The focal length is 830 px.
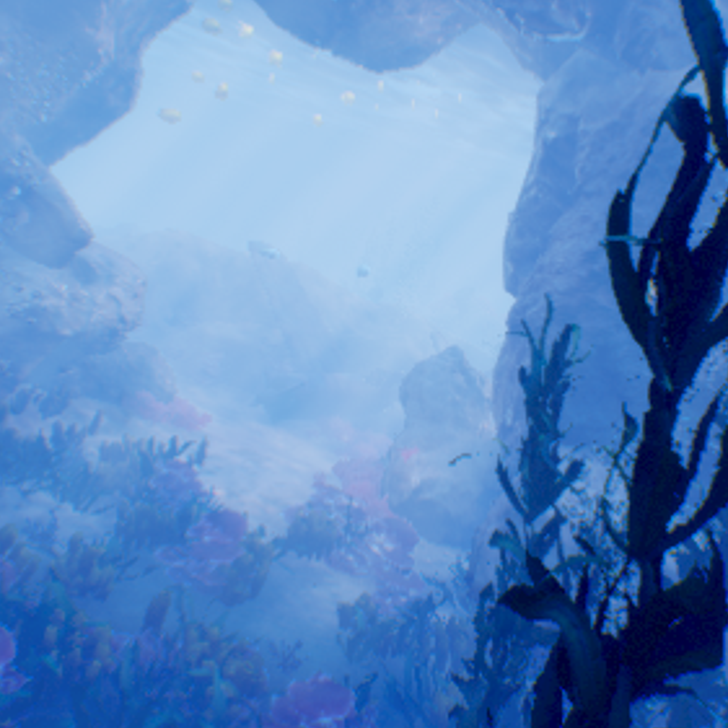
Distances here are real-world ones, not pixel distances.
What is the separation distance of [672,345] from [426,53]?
17.1m

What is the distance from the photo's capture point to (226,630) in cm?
1192

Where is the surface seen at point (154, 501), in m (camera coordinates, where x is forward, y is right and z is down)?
(14.20, -3.34, 2.18)

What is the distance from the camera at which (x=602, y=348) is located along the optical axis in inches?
539

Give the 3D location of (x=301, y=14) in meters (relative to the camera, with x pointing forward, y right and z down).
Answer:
(18.15, -1.30, -7.85)

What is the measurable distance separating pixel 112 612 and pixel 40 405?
8144 millimetres

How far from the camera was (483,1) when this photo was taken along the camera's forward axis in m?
15.9

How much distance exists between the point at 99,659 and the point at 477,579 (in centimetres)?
495

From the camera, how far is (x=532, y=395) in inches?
252

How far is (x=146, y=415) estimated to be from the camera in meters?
20.6

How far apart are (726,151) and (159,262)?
29.0 metres

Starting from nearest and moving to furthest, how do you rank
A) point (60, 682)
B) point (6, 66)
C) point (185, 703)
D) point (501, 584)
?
point (501, 584), point (60, 682), point (185, 703), point (6, 66)

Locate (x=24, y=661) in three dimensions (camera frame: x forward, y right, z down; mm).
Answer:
(8930, -3327, 2933)

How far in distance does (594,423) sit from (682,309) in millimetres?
10959

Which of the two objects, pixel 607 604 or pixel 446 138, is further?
pixel 446 138

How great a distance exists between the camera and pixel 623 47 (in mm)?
13949

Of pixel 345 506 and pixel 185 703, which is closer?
pixel 185 703

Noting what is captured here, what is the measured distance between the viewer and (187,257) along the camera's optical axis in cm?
3120

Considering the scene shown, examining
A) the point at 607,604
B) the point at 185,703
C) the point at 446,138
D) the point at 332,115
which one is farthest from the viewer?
the point at 332,115

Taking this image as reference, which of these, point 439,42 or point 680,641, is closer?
point 680,641

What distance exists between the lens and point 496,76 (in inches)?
1227

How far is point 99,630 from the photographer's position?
33.3 feet

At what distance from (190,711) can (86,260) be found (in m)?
11.8
